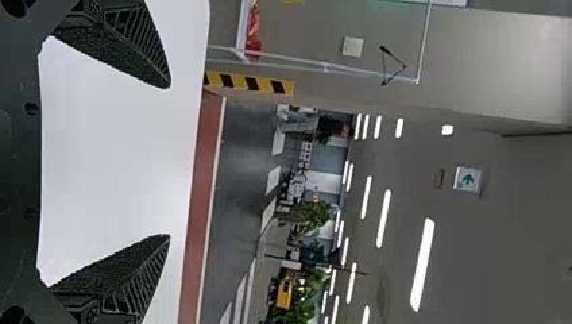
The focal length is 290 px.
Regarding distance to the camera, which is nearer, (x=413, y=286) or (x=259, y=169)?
(x=413, y=286)

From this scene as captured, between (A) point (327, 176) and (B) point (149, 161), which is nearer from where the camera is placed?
(B) point (149, 161)

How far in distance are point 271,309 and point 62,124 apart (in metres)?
9.936

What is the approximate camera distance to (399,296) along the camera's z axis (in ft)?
15.477

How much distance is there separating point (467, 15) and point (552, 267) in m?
1.780

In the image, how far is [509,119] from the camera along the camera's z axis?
1.934 meters

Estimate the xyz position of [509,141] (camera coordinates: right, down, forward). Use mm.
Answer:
(1985, -176, 2574)

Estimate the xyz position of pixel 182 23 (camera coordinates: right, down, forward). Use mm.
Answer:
(-159, -211, 447)

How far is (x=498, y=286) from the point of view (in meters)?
2.442

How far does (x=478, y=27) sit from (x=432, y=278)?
3.006 m

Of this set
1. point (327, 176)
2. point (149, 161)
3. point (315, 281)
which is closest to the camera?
point (149, 161)

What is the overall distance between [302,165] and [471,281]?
32.895 feet

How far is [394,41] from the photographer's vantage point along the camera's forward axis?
1965mm

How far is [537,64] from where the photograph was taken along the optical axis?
186.9 cm

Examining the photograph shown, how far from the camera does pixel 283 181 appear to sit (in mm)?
9955

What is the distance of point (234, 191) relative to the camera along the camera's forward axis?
416.3 centimetres

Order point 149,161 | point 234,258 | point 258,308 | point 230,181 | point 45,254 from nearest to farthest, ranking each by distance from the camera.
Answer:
point 45,254 → point 149,161 → point 230,181 → point 234,258 → point 258,308

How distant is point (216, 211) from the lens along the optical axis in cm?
354.8

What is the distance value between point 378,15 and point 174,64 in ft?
6.282

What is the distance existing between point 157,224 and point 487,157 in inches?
128.93

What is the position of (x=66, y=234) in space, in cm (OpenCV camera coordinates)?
(-22.1, 7.4, 29.2)

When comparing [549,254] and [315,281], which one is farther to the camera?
[315,281]

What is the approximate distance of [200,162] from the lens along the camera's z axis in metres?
2.786
